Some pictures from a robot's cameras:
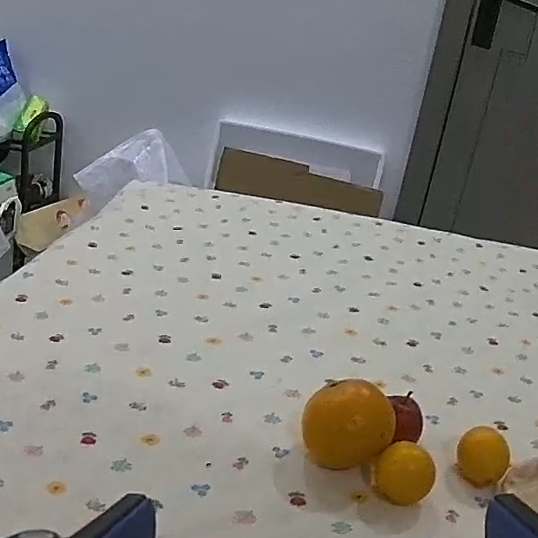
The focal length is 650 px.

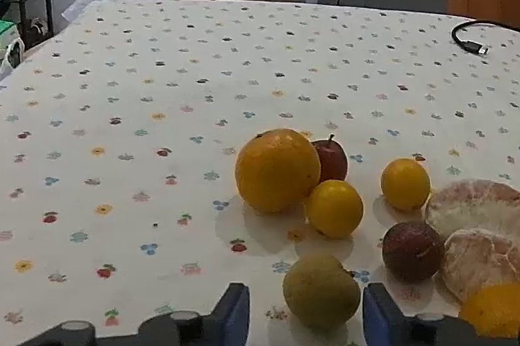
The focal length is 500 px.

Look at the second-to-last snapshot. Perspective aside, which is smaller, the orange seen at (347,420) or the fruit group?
The fruit group.
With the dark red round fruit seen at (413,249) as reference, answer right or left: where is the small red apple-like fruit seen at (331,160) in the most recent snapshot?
Left.
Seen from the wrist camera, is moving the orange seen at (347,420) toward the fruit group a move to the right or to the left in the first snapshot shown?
Right.
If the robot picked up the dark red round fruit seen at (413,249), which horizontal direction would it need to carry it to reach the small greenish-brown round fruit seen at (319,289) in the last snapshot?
Left.
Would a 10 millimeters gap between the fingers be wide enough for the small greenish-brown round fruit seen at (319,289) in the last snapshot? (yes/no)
No.
